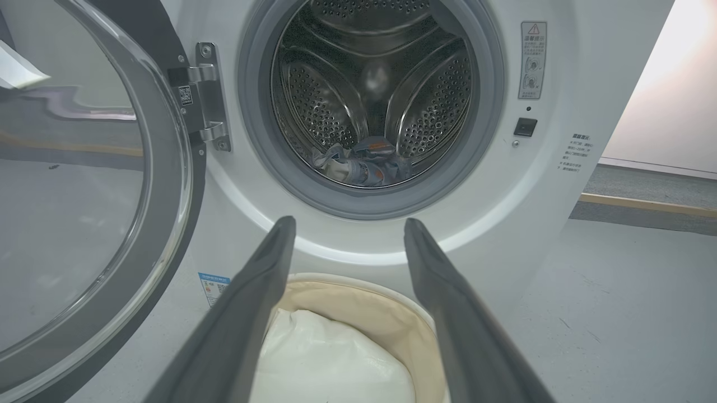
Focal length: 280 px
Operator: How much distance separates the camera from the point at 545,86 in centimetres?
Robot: approx. 30.9 cm
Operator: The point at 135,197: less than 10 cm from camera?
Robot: no
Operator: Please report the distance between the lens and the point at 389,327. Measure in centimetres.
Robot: approx. 47.4 cm
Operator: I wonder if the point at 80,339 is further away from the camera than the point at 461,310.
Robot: yes
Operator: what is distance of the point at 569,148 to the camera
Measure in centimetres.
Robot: approx. 32.5 cm
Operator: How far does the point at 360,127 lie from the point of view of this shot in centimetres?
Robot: approx. 71.9 cm
